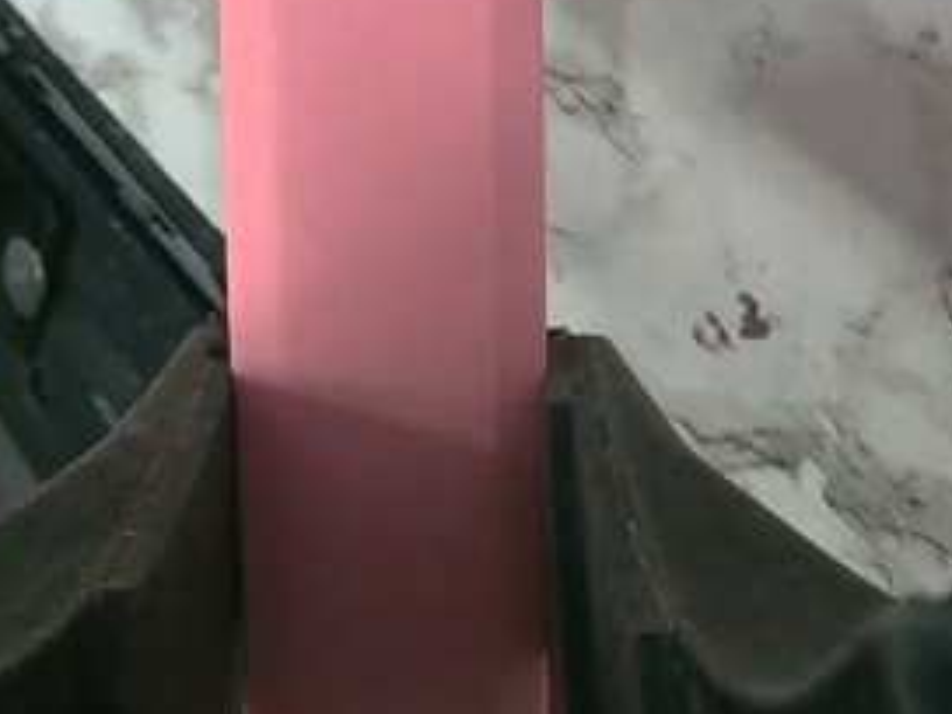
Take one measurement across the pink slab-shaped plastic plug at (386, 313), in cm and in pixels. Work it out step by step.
Actual size ≈ 2.9 cm
Endpoints: (229, 315), (544, 313)
Size in the image = √((544 − 229)² + (315 − 313)²) = 315 px
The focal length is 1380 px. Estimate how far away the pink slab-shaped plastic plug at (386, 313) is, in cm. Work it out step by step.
Distance = focal length × actual size / size in the image = 1380 × 2.9 / 315 = 12.7 cm
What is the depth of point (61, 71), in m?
0.493
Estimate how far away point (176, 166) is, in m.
0.438
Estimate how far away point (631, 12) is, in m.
0.294
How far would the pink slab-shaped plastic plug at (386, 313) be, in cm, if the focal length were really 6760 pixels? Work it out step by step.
Distance = focal length × actual size / size in the image = 6760 × 2.9 / 315 = 62.2 cm
